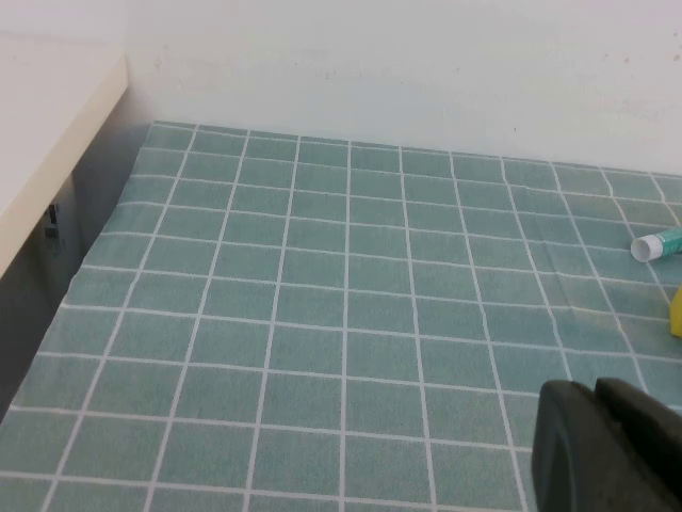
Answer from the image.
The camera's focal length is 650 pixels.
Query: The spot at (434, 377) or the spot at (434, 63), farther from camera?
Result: The spot at (434, 63).
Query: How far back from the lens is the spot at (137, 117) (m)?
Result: 0.60 meters.
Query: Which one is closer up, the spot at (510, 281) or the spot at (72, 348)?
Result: The spot at (72, 348).
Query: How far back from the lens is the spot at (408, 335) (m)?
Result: 0.42 meters.
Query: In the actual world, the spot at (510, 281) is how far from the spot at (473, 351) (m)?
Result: 0.08 meters.
